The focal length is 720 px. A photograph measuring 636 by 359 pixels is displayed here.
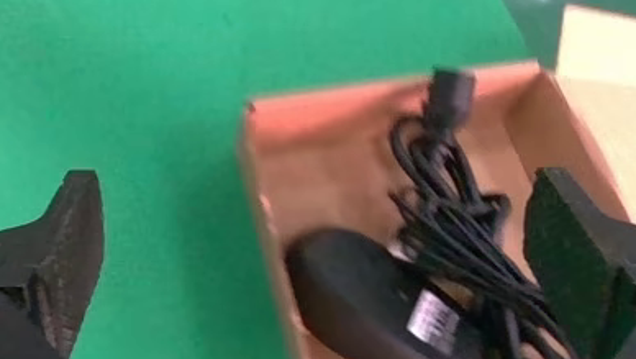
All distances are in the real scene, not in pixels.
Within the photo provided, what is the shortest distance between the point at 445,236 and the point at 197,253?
0.121m

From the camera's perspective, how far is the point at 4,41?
39.4cm

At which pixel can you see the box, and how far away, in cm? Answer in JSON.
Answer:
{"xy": [269, 205], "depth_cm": 37.1}

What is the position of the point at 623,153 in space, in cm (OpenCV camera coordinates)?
(17.2, -1.5, 41.5)

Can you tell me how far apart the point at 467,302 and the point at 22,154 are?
23.6 cm

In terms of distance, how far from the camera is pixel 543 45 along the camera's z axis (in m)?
0.470

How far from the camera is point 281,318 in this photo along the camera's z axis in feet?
1.140

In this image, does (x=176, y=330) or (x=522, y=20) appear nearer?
(x=176, y=330)

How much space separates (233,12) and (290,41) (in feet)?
0.133

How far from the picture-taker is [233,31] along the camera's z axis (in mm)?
429

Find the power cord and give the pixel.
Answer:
[467,236]

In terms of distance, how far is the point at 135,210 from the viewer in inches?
14.20

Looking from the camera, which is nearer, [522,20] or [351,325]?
[351,325]

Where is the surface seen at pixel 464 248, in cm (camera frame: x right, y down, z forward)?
(6.6, 3.1, 33.1)

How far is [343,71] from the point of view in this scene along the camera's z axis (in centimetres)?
43.1

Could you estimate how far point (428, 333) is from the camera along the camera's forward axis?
1.062 ft

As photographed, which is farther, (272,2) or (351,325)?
(272,2)

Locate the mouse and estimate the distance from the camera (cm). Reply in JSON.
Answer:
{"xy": [369, 310], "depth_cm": 32.4}

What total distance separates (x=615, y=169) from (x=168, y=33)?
267 millimetres

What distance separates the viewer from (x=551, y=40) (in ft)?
1.554
